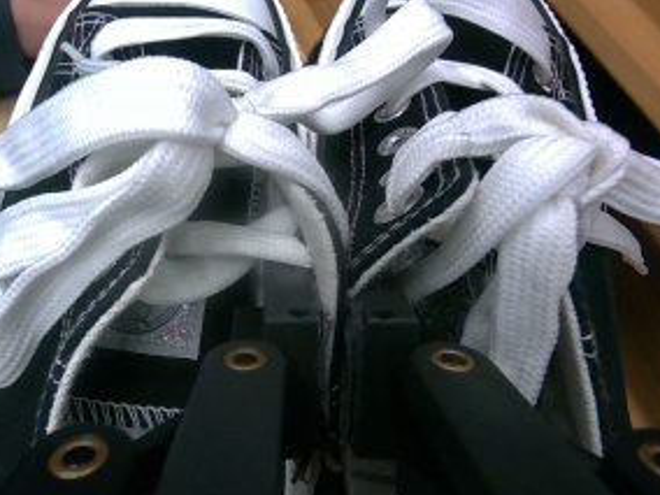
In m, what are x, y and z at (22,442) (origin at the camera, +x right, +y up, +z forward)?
(-0.059, -0.038, 0.090)

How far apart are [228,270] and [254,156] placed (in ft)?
0.098

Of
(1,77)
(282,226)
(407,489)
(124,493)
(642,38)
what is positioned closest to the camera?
(124,493)

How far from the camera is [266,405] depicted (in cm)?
6.3

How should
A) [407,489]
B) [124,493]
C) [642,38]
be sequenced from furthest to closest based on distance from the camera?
[642,38] → [407,489] → [124,493]

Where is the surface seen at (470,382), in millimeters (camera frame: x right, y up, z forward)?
(19, -18, 70)

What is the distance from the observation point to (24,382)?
0.092 m

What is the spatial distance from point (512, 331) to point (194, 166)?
0.062 m

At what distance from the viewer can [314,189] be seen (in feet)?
0.288

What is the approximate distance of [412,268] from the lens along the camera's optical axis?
100mm

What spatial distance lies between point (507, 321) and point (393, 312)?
0.076 ft

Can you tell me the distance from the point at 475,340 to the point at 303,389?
0.035 m

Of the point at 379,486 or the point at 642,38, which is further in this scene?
the point at 642,38

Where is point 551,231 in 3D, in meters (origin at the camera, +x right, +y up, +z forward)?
(0.036, 0.003, 0.088)

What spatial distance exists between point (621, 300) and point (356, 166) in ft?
1.057

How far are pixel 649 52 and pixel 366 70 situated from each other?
0.465 ft

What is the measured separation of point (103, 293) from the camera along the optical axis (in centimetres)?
8.9

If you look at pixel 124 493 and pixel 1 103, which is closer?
pixel 124 493

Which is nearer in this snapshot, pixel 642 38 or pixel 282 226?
pixel 282 226

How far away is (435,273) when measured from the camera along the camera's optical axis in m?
0.097

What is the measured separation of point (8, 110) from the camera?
1.137ft

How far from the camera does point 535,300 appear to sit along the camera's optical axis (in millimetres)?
90

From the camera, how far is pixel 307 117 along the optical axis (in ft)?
0.309
